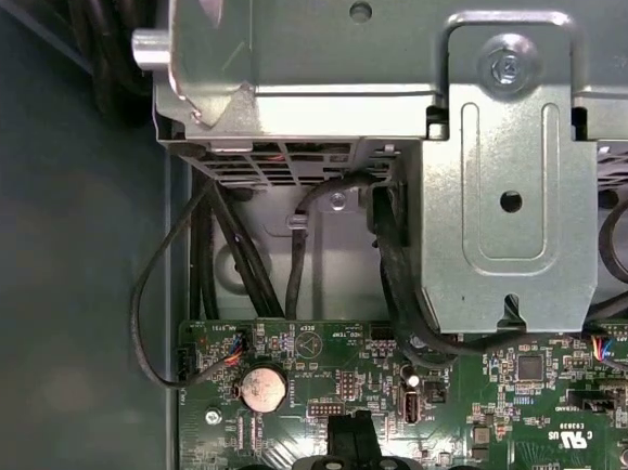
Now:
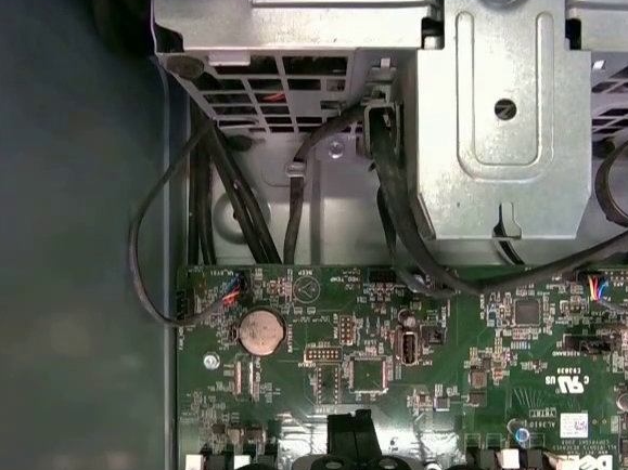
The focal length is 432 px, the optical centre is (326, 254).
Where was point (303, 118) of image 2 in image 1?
[305, 177]
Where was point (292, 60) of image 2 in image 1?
[295, 144]
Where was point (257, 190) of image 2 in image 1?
[259, 240]
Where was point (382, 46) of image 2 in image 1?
[386, 136]
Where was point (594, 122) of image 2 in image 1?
[599, 182]
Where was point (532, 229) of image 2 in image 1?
[537, 323]
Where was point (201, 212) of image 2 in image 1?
[202, 264]
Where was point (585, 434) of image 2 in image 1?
out of view
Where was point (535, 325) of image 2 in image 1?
[538, 380]
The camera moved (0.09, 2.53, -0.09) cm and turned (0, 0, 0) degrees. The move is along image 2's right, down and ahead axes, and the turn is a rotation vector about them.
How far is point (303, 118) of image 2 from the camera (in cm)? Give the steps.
Match in image 1: (305, 177)
Lens distortion: small
Without the rotation = (305, 177) rotated by (0, 0, 0) degrees = (305, 177)
Shift in y = 177 − 118 = 59 px
Pixels from centre = 177 − 254 = -77 px
Depth = (focal length × move down − pixels from centre × move ahead) / shift = (432 × 2.53 − (-77) × (-0.09)) / 59 = (1092.96 − 6.93) / 59 = 1086.03 / 59 = 18.4 cm
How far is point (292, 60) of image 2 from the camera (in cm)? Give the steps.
Match in image 1: (295, 144)
Lens distortion: small
Without the rotation = (295, 144) rotated by (0, 0, 0) degrees = (295, 144)
Shift in y = 144 − 60 = 84 px
Pixels from centre = 144 − 254 = -110 px
Depth = (focal length × move down − pixels from centre × move ahead) / shift = (432 × 2.53 − (-110) × (-0.09)) / 84 = (1092.96 − 9.9) / 84 = 1083.06 / 84 = 12.9 cm
